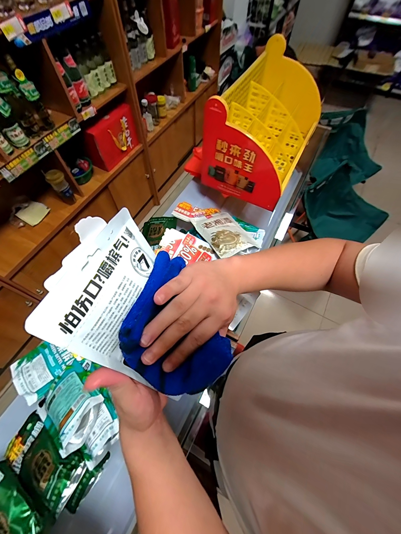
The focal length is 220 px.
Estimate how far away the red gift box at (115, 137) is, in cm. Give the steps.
Opposite edges: (89, 157), (134, 122)
Real span ≈ 34.8 cm
Apparent span = √((134 − 89)² + (157 − 122)²) = 57 px
Distance from the camera = focal length × real span / apparent span = 220 × 34.8 / 57 = 134.3 cm
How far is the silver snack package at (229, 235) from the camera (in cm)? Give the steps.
Opposite edges: (190, 218), (259, 247)
Real span ≈ 24.3 cm
Apparent span = √((259 − 190)² + (247 − 218)²) = 75 px
Distance from the camera = focal length × real span / apparent span = 220 × 24.3 / 75 = 71.3 cm
